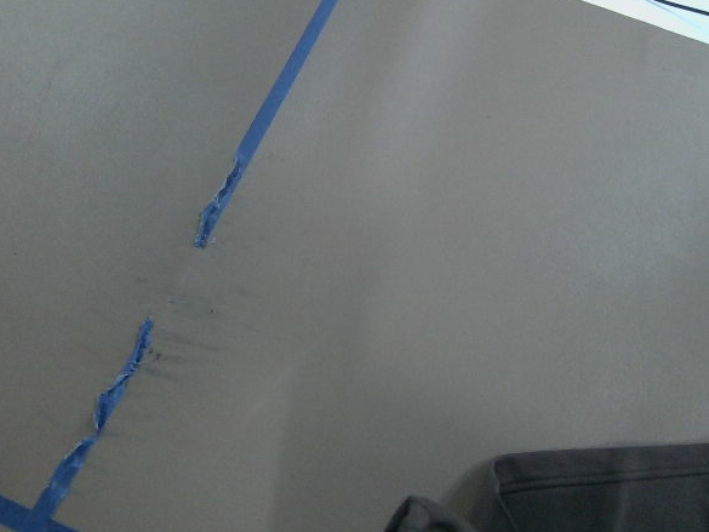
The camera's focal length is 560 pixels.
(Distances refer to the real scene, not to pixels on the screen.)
Input: Straight-line distance, point <136, 171> to point <634, 176>? Tell me briefly.
Output: Roughly 28.4 centimetres.
Input: Straight-line distance, point <598, 76> to point <348, 337>? Tell me briefly.
Output: Roughly 23.1 centimetres.
Input: Straight-line distance, point <132, 522> to point <23, 433>? Tell me briefly.
Output: Roughly 6.6 centimetres.
Input: How much larger is the depth of point <598, 76> than that of point <3, 445>? Tell me briefly.
Output: Something like 9.6 centimetres.
